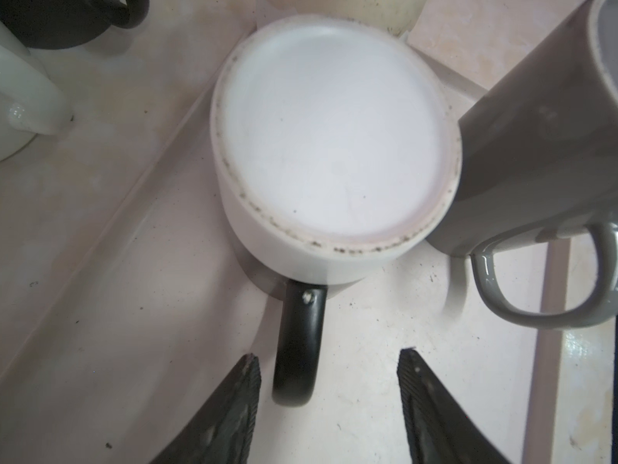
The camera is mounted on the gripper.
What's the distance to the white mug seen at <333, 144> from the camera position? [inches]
2.6 in
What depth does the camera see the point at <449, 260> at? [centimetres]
17.1 cm
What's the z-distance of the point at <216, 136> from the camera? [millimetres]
62 mm
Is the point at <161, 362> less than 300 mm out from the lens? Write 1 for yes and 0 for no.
1
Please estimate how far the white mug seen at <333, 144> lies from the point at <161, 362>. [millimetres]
137 mm
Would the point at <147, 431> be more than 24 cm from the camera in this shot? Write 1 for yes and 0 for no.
0
